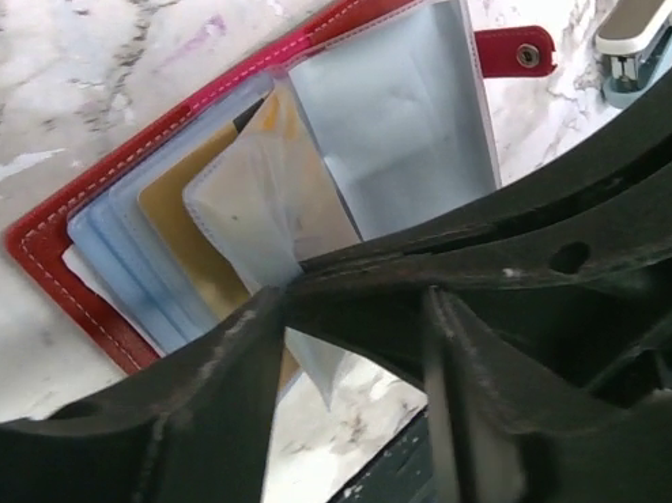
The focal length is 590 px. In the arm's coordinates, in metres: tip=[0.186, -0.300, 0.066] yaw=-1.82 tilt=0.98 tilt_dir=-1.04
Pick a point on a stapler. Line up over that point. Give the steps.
Stapler: at (640, 37)
Where the gripper would land: (346, 295)
Error right in the image ≈ 0.250 m
Error up in the image ≈ 0.076 m
Image right, in the arm's axes = (cos(yaw), sin(yaw)) = (cos(-1.82), sin(-1.82)) = (-0.247, -0.969)
Image up, in the arm's axes = (-sin(yaw), cos(yaw)) = (0.969, -0.247)
Move = error right × image right + error up × image up = 0.250 × (-0.247, -0.969) + 0.076 × (0.969, -0.247) = (0.012, -0.261) m
Goal = tip + move = (0.186, -0.300) + (0.012, -0.261) = (0.198, -0.561) m
Distance to move = √(0.012² + (-0.261)²) = 0.261 m
Lined up already (within 0.02 m)? 0.261 ≥ 0.02, so no
